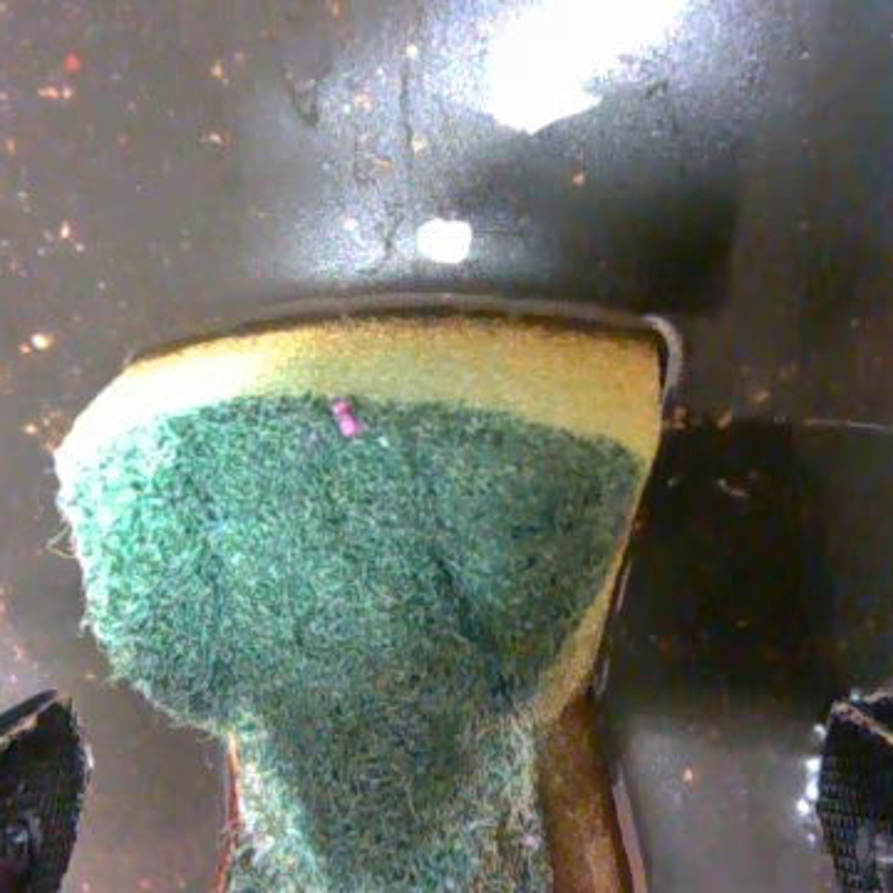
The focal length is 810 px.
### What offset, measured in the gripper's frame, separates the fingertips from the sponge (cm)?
Approximately 0.9 cm left, 3.5 cm up and 0.5 cm back.

